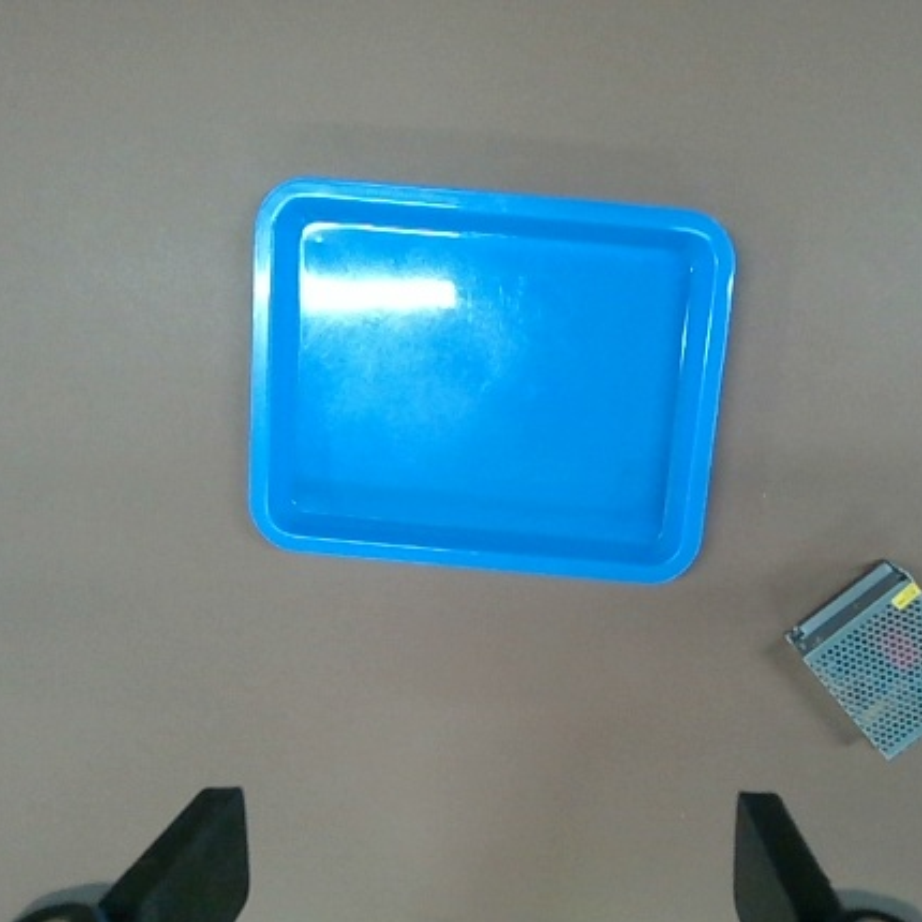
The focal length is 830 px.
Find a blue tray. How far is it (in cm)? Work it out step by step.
Pixel: (485, 369)
Opposite edges: (253, 359), (716, 400)
Apparent size = √((716 - 253)² + (400 - 359)²) = 465 px
Real size ≈ 33.2 cm
Distance from the camera = focal length · real size / apparent size = 830 · 33.2 / 465 = 59.3 cm
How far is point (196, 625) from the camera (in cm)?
65.9
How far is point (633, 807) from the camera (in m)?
0.687
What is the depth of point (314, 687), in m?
0.668
